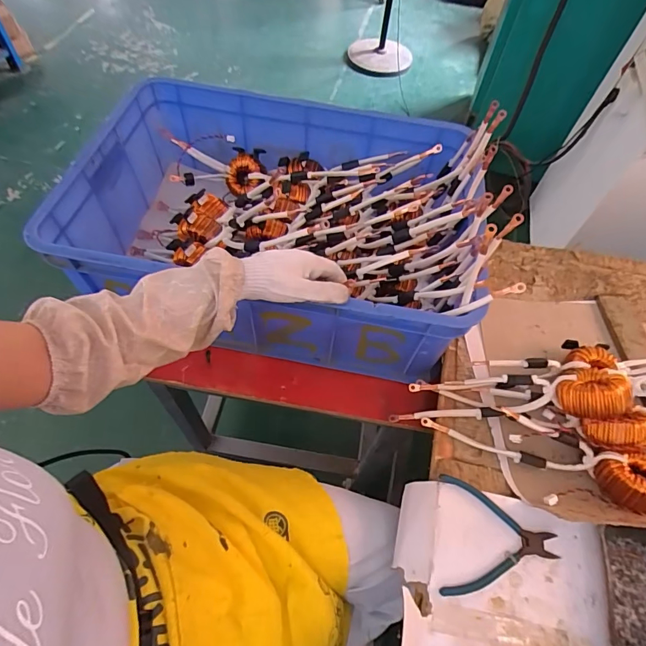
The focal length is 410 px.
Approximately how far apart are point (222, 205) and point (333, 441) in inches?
33.31

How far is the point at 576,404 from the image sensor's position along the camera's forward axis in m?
0.53

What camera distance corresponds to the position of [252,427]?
4.463 ft

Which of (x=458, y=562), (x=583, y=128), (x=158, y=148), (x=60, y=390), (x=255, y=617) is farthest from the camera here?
(x=583, y=128)

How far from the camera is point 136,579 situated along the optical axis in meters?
0.36

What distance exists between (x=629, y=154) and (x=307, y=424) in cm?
114.8

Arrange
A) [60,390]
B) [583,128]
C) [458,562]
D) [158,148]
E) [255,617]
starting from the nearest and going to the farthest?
[60,390], [255,617], [458,562], [158,148], [583,128]

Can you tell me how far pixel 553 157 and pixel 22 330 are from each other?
156.1 cm

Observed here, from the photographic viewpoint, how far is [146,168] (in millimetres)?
780

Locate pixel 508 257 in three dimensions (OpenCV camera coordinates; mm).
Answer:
(328, -115, 735)

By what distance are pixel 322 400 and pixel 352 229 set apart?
273mm

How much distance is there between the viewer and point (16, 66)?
2157 mm

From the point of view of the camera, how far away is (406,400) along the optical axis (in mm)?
629

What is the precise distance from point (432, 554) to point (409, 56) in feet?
8.32

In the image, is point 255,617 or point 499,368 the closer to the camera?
point 255,617

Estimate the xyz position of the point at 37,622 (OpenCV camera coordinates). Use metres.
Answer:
(-0.146, 0.153, 0.212)

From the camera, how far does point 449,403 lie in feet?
2.00

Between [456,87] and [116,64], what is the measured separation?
1.94 m

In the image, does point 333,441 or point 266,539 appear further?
point 333,441

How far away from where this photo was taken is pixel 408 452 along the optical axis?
969 mm

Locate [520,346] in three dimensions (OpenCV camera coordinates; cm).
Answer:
(32.0, 3.9, 67.0)

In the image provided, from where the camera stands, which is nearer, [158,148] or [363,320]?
[363,320]

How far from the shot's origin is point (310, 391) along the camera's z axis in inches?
25.74
